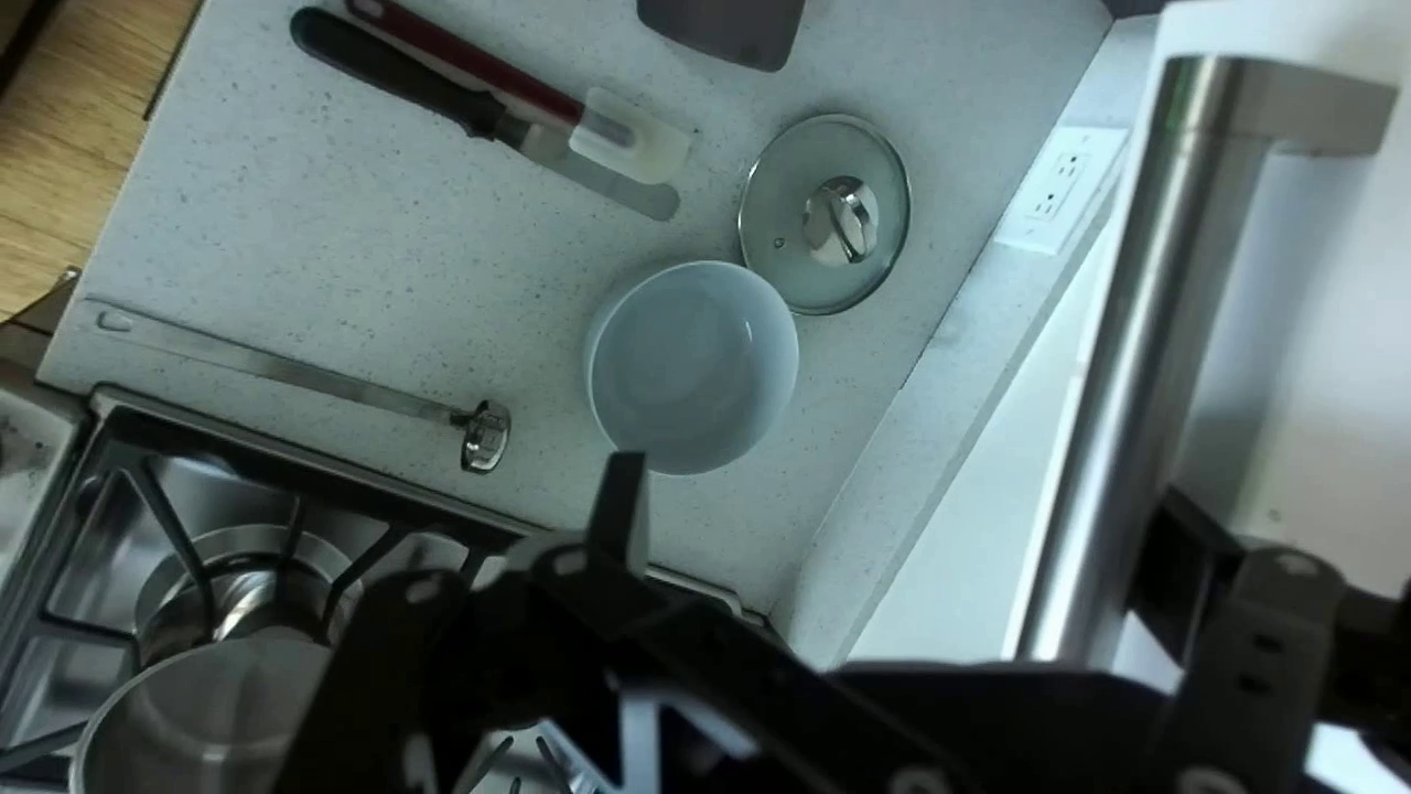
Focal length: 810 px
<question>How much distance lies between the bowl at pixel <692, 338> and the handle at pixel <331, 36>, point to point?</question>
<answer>33.0 cm</answer>
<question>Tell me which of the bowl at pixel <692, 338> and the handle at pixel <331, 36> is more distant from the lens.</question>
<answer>the bowl</answer>
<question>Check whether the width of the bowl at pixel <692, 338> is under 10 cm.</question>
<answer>nope</answer>
